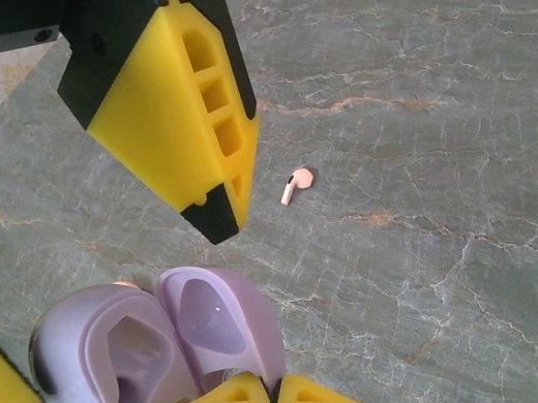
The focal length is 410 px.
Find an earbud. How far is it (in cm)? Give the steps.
Location: (301, 178)
Edge pixels: (281, 200), (310, 171)
Apparent span = sqrt((310 - 281)^2 + (200 - 171)^2) = 41 px
True span ≈ 3.1 cm
Distance = focal length * true span / apparent span = 410 * 3.1 / 41 = 31.0 cm
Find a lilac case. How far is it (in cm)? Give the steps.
Location: (120, 357)
Edge pixels: (46, 398), (266, 298)
Apparent span = sqrt((266 - 46)^2 + (398 - 298)^2) = 242 px
True span ≈ 4.8 cm
Distance = focal length * true span / apparent span = 410 * 4.8 / 242 = 8.1 cm
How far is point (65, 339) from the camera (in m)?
0.07
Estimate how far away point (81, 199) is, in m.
0.42
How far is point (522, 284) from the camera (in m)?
0.24
